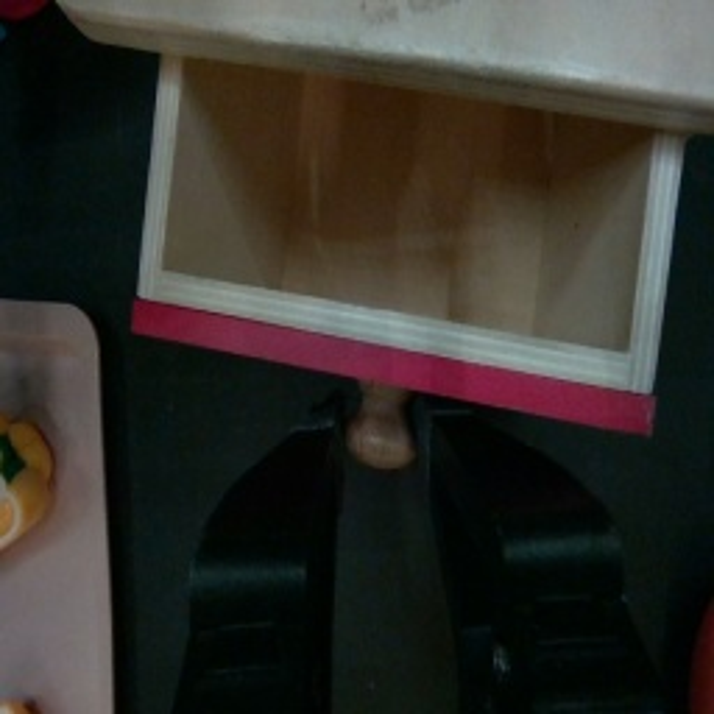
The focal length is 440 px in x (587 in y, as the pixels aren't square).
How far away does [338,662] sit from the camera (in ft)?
0.632

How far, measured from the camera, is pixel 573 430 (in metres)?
0.182

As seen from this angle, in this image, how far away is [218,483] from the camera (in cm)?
20.1

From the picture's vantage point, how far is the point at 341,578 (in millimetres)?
192

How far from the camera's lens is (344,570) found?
192mm
